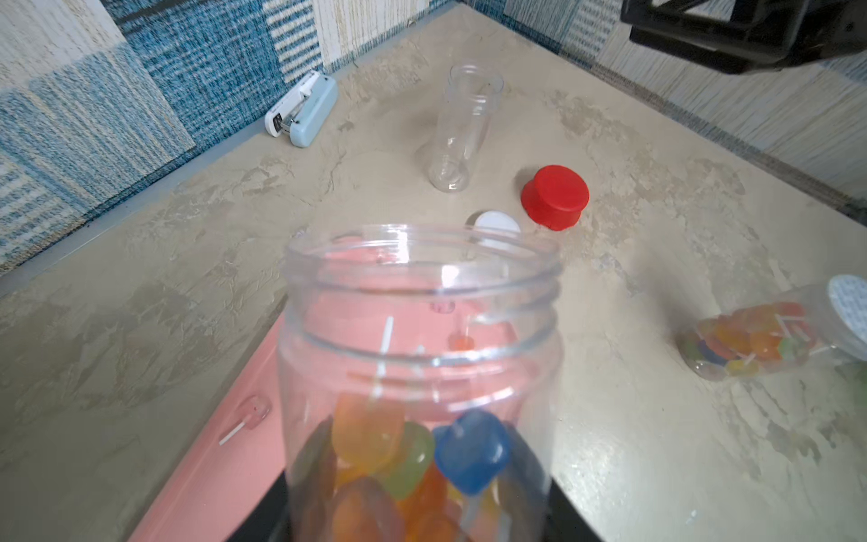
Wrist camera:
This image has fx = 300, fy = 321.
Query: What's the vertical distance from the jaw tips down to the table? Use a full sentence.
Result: The tool tip's height over the table is 17.3 centimetres.
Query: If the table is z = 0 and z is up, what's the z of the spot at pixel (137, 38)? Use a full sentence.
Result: Relative to the table, the height of the spot at pixel (137, 38) is 9.9 centimetres.
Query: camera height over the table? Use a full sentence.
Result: The camera is 28.0 centimetres above the table.
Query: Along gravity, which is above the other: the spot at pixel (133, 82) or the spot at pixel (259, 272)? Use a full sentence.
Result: Of the spot at pixel (133, 82) and the spot at pixel (259, 272), the spot at pixel (133, 82) is higher.
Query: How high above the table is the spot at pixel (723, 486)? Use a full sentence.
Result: Relative to the table, the height of the spot at pixel (723, 486) is 0.0 centimetres.
